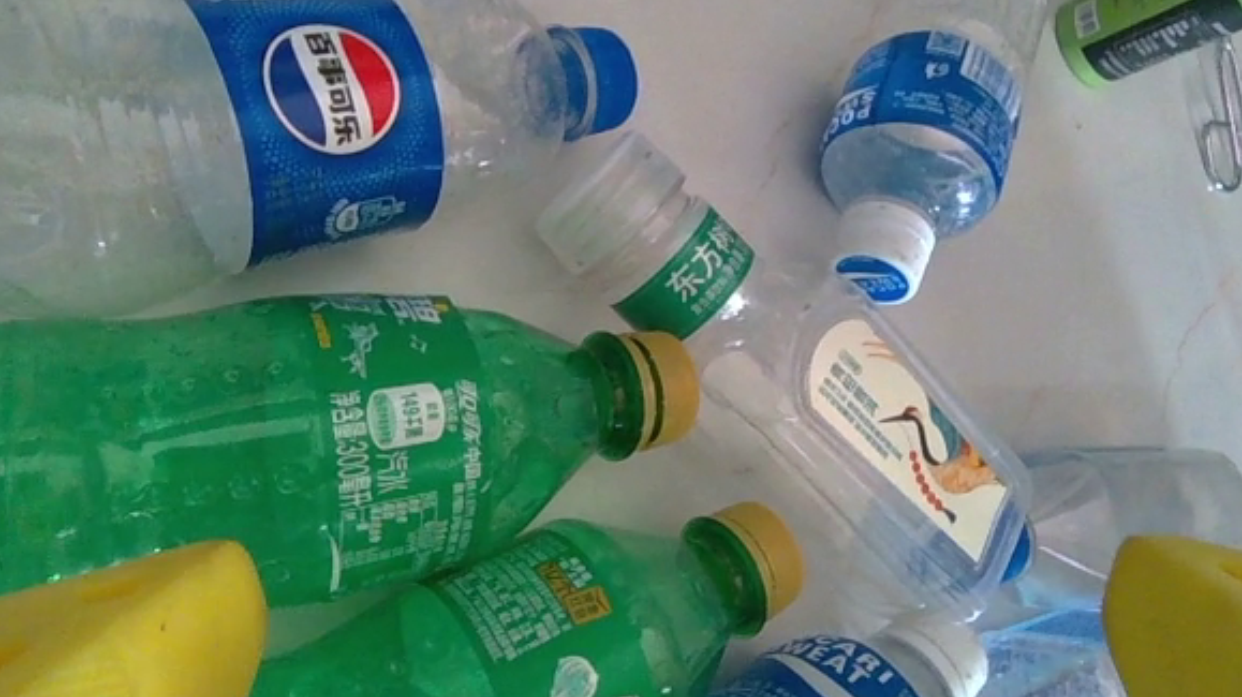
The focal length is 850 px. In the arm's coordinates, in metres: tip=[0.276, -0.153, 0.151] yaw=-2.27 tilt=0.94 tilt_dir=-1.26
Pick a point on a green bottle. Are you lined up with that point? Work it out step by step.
Green bottle: at (372, 440)
Where the gripper would land if it went straight down: (419, 565)
Gap right in the image ~ -0.014 m
Gap up in the image ~ 0.022 m
Image right, in the arm's axes = (cos(yaw), sin(yaw)) = (cos(-2.27), sin(-2.27)) = (-0.644, -0.765)
Image up, in the arm's axes = (-sin(yaw), cos(yaw)) = (0.765, -0.644)
Move = gap right * image right + gap up * image up = -0.014 * (-0.644, -0.765) + 0.022 * (0.765, -0.644) = (0.026, -0.003) m
New position = tip + move = (0.276, -0.153) + (0.026, -0.003) = (0.302, -0.156) m
Distance to move = sqrt(0.026**2 + (-0.003)**2) = 0.026 m
Lined up (within 0.02 m)? 0.026 >= 0.02, so no
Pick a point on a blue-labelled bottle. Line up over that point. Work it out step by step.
Blue-labelled bottle: at (919, 136)
Where the gripper would land if it went straight down: (419, 565)
Gap right in the image ~ 0.149 m
Gap up in the image ~ 0.127 m
Image right, in the arm's axes = (cos(yaw), sin(yaw)) = (cos(-2.27), sin(-2.27)) = (-0.644, -0.765)
Image up, in the arm's axes = (-sin(yaw), cos(yaw)) = (0.765, -0.644)
Move = gap right * image right + gap up * image up = 0.149 * (-0.644, -0.765) + 0.127 * (0.765, -0.644) = (0.001, -0.196) m
New position = tip + move = (0.276, -0.153) + (0.001, -0.196) = (0.277, -0.349) m
Distance to move = sqrt(0.001**2 + (-0.196)**2) = 0.196 m
Already lined up (within 0.02 m)? 0.196 >= 0.02, so no
